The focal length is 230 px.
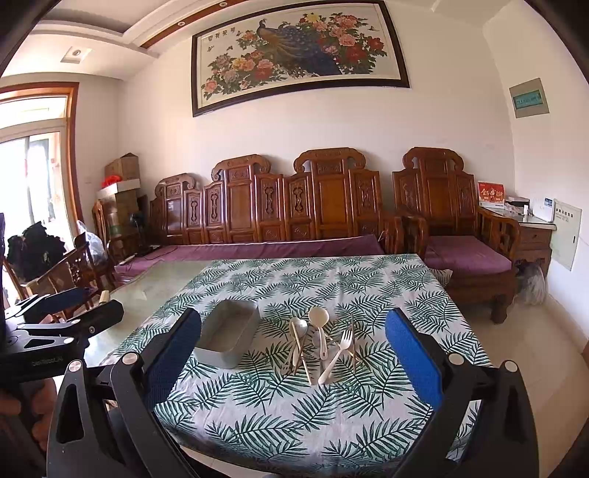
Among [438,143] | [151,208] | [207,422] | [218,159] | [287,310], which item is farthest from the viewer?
[151,208]

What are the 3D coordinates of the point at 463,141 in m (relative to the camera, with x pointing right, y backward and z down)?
(1.330, -1.250, -0.832)

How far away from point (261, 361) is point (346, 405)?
8.39 inches

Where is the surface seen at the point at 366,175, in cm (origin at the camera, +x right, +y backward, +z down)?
(51.4, -148.2, -51.1)

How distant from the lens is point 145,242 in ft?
6.028

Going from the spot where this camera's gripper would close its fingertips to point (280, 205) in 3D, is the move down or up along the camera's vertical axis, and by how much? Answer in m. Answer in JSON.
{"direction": "up", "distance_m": 0.351}

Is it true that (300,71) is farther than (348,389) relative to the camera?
Yes

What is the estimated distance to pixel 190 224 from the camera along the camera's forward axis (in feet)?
6.052

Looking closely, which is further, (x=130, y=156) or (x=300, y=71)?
(x=130, y=156)

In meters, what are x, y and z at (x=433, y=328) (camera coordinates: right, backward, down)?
(0.350, -0.461, 0.202)

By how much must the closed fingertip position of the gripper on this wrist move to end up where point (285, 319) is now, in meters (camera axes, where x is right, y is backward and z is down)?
(-0.022, -0.469, 0.159)

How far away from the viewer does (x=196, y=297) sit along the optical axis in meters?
0.750

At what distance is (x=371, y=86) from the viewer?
1.300m

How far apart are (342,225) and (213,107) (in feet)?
4.775

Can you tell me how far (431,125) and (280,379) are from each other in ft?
6.000

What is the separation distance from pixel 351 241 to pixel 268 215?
25.27 inches

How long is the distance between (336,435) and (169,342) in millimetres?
341

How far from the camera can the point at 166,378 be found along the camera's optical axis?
0.073 m

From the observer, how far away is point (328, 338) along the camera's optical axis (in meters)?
0.506

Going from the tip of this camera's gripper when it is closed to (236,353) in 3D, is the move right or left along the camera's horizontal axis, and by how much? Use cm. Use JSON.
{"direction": "left", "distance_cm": 12.3}

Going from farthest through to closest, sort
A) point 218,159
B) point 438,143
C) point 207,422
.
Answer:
point 218,159 > point 438,143 > point 207,422

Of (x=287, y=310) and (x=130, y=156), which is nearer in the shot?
(x=287, y=310)

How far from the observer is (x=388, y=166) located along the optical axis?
1474 mm

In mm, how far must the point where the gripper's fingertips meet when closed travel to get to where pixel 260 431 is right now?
316

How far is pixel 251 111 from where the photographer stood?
5.068ft

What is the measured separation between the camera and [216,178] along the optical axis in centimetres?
174.1

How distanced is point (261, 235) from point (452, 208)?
146.1 centimetres
